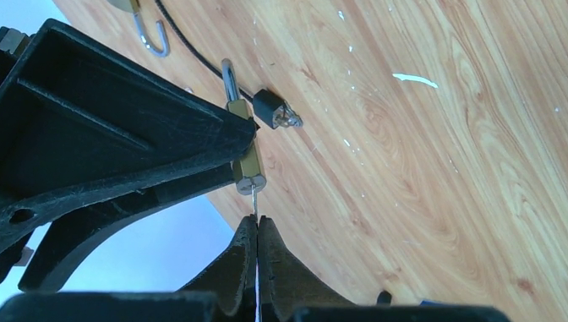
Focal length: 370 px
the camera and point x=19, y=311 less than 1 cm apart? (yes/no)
no

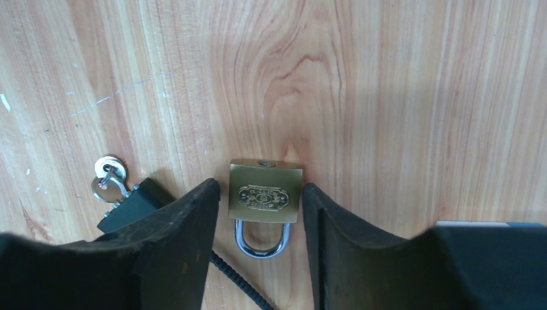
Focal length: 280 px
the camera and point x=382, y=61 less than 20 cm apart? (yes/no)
yes

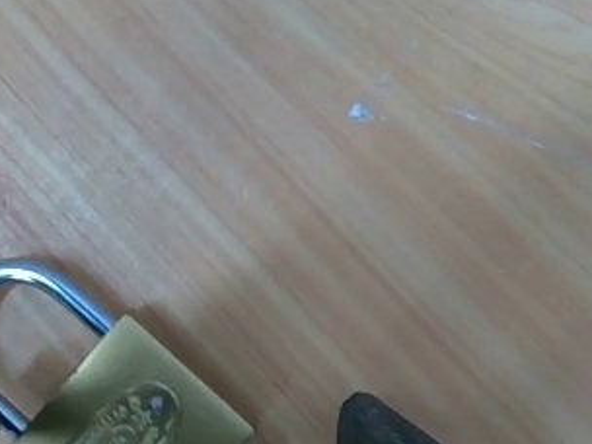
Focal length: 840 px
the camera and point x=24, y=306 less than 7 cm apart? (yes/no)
no

